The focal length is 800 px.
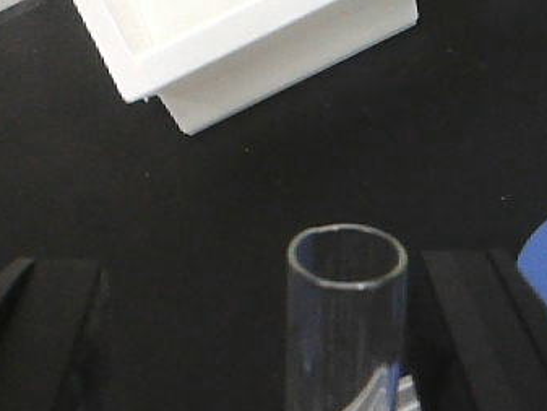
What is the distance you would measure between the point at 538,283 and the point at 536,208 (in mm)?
59

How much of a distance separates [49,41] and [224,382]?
28.0cm

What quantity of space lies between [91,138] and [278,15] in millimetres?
138

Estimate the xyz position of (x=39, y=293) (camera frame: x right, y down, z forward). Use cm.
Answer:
(-3.0, 1.1, 10.7)

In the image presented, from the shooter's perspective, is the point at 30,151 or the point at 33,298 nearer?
the point at 33,298

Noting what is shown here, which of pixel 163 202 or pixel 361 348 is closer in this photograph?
pixel 361 348

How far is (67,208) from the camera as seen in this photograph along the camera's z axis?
39.3 cm

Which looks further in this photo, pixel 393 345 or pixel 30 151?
pixel 30 151

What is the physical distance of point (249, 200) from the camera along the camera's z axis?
35.7 cm

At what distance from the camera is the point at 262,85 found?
38.4 centimetres

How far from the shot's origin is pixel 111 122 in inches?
16.68

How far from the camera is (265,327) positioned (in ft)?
1.033

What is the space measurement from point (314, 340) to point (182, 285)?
9.04 inches

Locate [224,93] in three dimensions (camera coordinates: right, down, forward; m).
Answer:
(-0.023, -0.053, 0.379)

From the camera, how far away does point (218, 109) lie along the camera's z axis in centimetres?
38.7

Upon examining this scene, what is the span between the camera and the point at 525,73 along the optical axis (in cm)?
34.9

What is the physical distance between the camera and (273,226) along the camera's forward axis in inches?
13.54
